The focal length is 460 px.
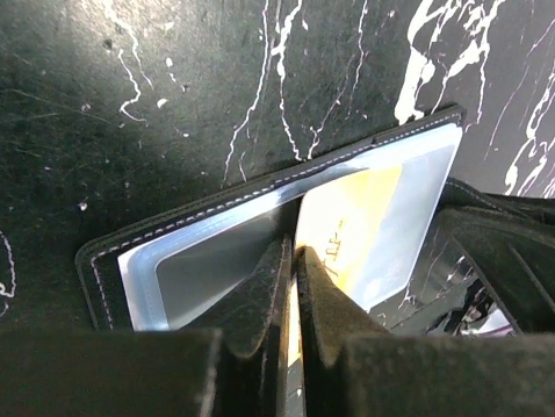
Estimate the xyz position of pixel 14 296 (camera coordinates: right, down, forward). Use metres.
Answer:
(-0.060, 0.020, 0.107)

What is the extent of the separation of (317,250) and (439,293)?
0.680ft

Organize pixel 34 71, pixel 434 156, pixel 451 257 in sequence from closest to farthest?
pixel 34 71
pixel 434 156
pixel 451 257

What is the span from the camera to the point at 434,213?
22.8cm

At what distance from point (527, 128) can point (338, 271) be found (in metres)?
0.155

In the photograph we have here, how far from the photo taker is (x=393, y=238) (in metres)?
0.208

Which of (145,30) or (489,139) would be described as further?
(489,139)

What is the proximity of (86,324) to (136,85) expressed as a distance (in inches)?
2.72

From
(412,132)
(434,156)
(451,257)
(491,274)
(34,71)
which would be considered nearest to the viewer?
(34,71)

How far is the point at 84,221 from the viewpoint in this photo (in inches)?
4.21

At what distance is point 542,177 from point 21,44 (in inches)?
13.95

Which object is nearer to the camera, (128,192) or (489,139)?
(128,192)

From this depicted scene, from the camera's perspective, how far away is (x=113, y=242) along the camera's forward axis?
11.5 centimetres

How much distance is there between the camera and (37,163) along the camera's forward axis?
9.2 cm

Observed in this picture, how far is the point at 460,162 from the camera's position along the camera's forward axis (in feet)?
0.725

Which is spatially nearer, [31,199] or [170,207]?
[31,199]

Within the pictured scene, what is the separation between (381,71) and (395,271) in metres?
0.119

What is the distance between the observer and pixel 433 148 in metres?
0.187

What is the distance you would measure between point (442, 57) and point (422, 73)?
11 mm

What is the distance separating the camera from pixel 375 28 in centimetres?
12.9

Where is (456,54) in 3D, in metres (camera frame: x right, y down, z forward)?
(0.066, -0.057, 0.163)

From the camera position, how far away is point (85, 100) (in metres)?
0.091

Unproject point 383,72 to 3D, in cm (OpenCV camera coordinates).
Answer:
(3.4, -4.3, 14.3)
